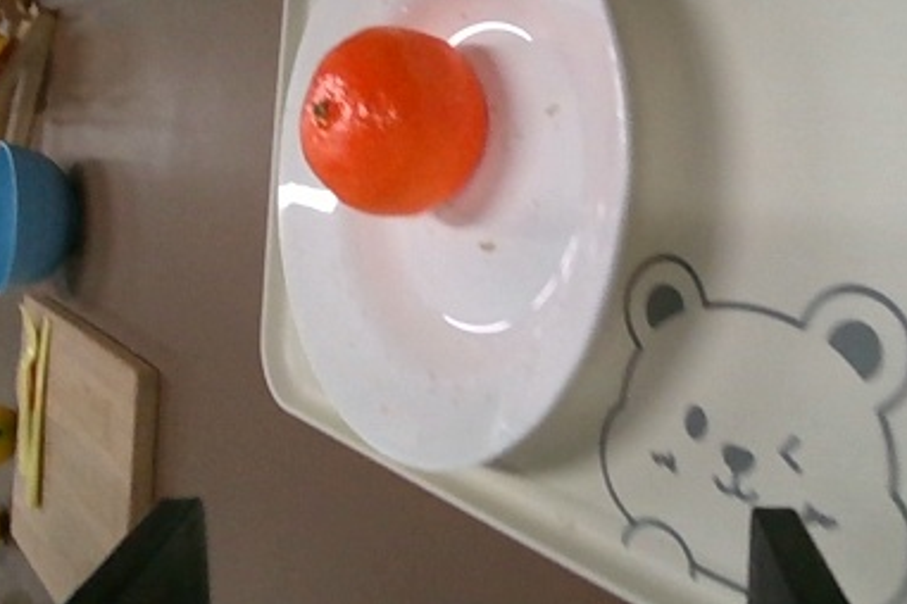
The distance from the camera to the orange at (393, 105) is 33 cm.
Going straight from the white plate at (448, 319) to the orange at (393, 105) covers 10 cm.
The z-distance from the camera to the white plate at (448, 319) is 38 cm.
The orange at (393, 105) has a width of 7 cm.
